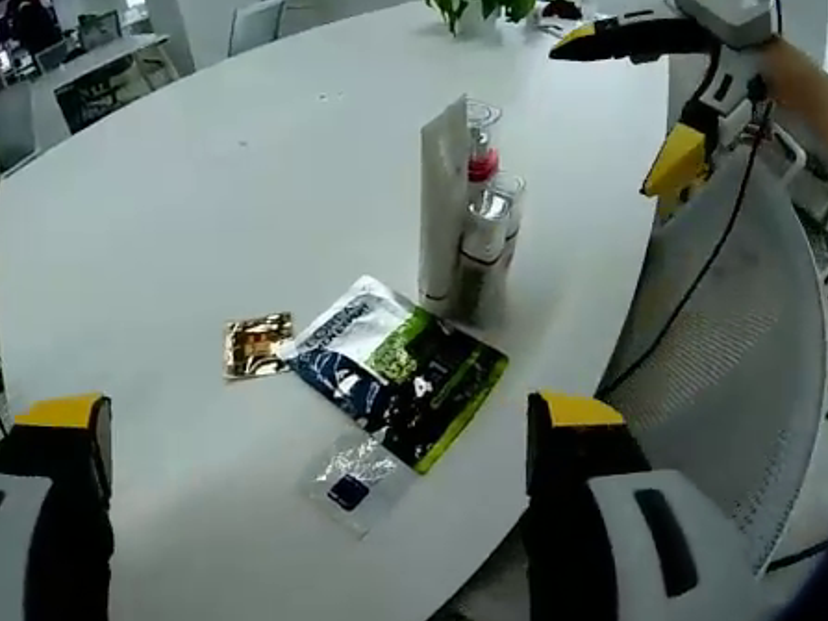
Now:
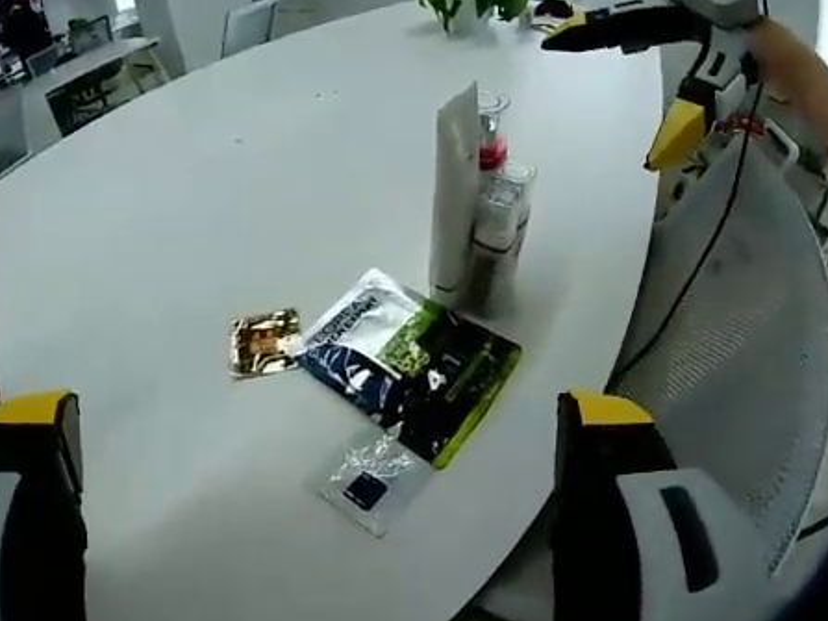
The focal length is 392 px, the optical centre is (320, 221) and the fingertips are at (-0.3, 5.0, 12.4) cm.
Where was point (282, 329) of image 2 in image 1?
[276, 333]
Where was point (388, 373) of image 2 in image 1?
[375, 379]
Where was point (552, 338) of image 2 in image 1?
[542, 348]
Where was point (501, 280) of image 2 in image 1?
[489, 291]
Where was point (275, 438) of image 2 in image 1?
[264, 439]
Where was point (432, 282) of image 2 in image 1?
[422, 291]
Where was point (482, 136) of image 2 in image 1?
[472, 148]
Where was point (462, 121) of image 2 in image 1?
[449, 135]
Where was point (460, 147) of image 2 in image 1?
[447, 162]
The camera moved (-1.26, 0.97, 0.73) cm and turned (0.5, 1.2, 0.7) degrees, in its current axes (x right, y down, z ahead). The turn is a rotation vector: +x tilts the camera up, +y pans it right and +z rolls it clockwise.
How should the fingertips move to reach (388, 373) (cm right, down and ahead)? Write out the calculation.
In image 1: (375, 379)
Lens distortion: small
With the camera's turn undone = (375, 379) rotated by (-0.5, -1.2, -0.7) degrees = (369, 382)
Disparity in x = 369 - 388 = -19 px
Pixels from centre = 369 - 320 = 49 px
Depth = (focal length · move right - pixels from centre · move ahead) / disparity = (392 · (-1.26) - 49 · 0.73) / (-19) = (-493.92 - 35.77) / (-19) = -529.69 / (-19) = 27.9 cm
Right of the camera ≈ 5.2 cm
Down from the camera ≈ 11.6 cm
From the fingertips = (right, down, depth) - fingertips = (5.2, 11.6, 27.9) - (-0.3, 5.0, 12.4) = (5.5, 6.6, 15.5) cm
If I closed now, would that point be between the fingertips? no
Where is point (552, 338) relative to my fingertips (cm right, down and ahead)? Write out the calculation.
In image 1: (542, 348)
Lens distortion: too large to triangulate
Depth by eye ≈ 27.3 cm
Right of the camera ≈ 19.3 cm
Down from the camera ≈ 9.7 cm
From the fingertips = (right, down, depth) - fingertips = (19.3, 9.7, 27.3) - (-0.3, 5.0, 12.4) = (19.6, 4.7, 14.9) cm
If I closed now, would that point be between the fingertips? no
